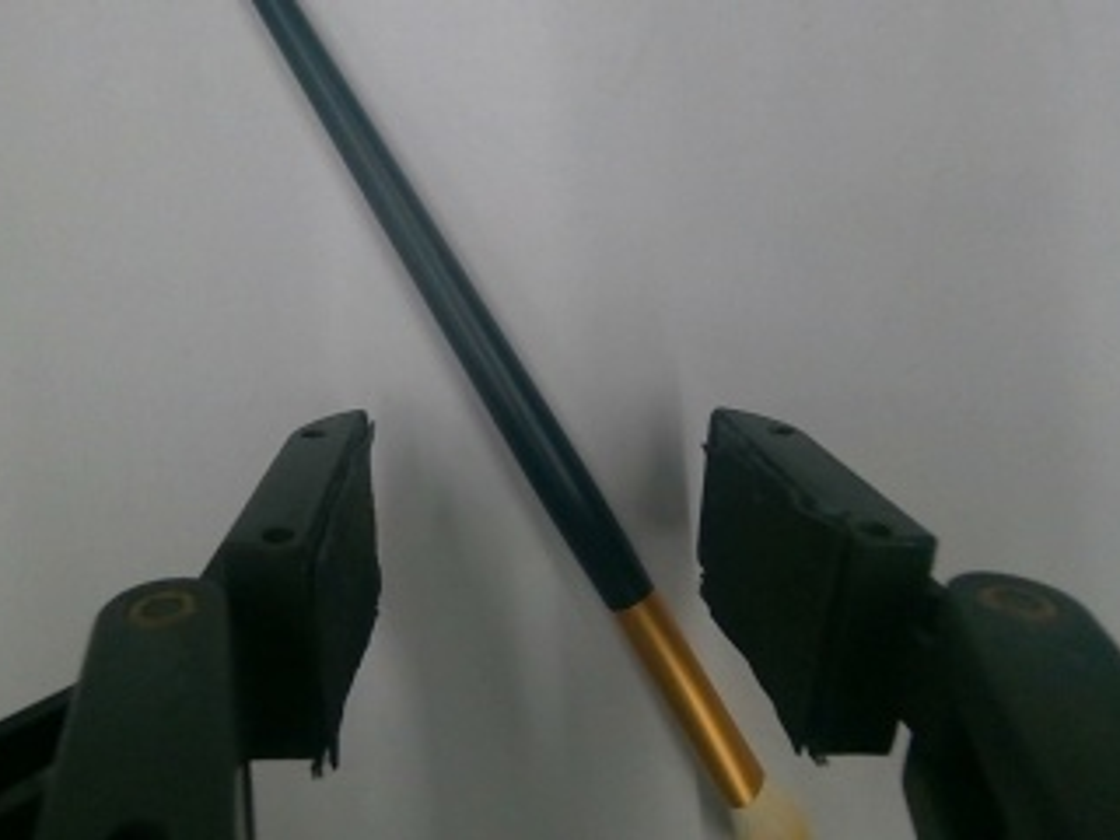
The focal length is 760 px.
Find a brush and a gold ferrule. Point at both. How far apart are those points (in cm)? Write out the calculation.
Brush: at (593, 516), depth ≈ 11.1 cm
Gold ferrule: at (649, 628), depth ≈ 11.1 cm
Difference in the image plane ≈ 1.8 cm
Depth difference = 11.1 - 11.1 = 0.0 cm
Distance = sqrt(difference in the image plane^2 + depth difference^2) = sqrt(1.8^2 + 0.0^2) = 1.8 cm
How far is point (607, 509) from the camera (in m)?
0.112
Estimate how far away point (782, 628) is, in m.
0.076
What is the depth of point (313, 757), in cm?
6.9
